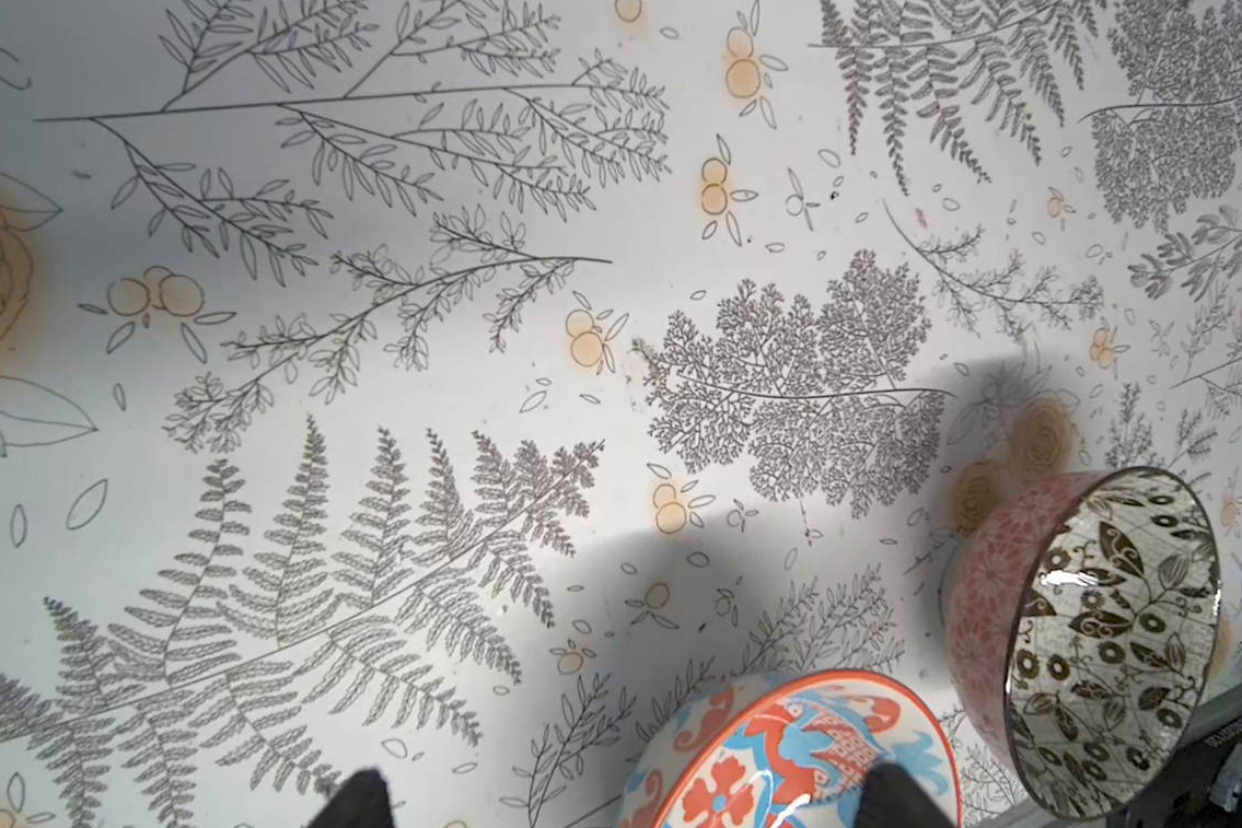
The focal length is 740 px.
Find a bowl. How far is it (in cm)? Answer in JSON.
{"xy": [1083, 593], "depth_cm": 30.7}
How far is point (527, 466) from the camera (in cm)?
21.7
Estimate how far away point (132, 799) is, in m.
0.18
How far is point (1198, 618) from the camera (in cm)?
28.3
